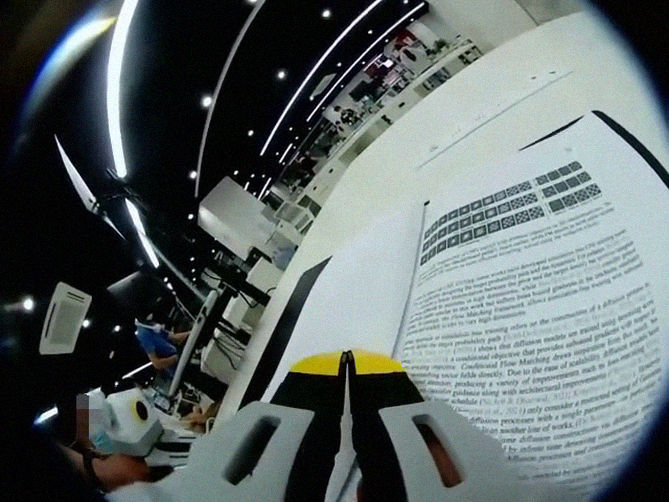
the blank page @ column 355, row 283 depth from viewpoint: 0.211 meters
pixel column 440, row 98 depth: 0.433 meters
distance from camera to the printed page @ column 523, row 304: 0.068 meters
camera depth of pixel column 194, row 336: 0.366 meters
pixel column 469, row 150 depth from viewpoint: 0.190 meters
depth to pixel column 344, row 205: 0.499 meters
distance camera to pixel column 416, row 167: 0.283 meters
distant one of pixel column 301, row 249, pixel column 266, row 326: Pixel column 301, row 249
